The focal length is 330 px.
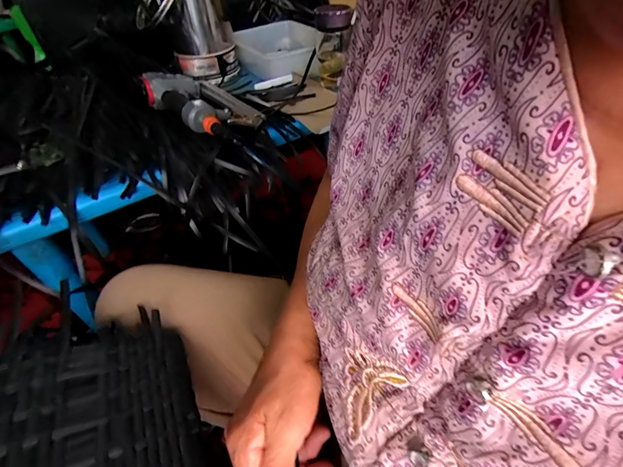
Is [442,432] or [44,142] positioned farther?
[44,142]

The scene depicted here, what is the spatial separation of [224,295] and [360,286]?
0.29 meters

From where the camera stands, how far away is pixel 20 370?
308 mm

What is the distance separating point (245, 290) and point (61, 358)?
0.682 ft

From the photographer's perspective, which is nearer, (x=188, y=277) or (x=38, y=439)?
(x=38, y=439)

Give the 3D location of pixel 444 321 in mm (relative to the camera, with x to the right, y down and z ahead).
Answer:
(65, 43, 163)

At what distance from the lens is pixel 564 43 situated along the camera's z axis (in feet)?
0.37

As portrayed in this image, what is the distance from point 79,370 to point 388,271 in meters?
0.33

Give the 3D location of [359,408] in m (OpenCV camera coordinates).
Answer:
(0.031, 0.112, 0.214)

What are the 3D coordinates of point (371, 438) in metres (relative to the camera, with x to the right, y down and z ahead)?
(0.037, 0.127, 0.207)

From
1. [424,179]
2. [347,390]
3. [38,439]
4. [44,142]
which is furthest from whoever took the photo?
[44,142]

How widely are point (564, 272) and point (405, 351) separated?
0.09 m

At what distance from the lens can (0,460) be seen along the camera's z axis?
0.838 ft

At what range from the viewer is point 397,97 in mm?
201

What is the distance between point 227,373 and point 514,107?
410 millimetres

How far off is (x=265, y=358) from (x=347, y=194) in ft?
0.49

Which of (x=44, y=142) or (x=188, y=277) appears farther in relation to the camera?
(x=44, y=142)

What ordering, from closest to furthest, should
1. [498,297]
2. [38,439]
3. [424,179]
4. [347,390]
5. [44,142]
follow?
[498,297] → [424,179] → [347,390] → [38,439] → [44,142]

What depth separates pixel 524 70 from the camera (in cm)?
12.1

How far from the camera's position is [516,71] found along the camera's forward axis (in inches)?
4.87

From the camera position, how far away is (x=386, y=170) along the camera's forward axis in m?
0.21

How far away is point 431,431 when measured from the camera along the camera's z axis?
19.1 cm

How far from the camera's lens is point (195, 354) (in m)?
0.42
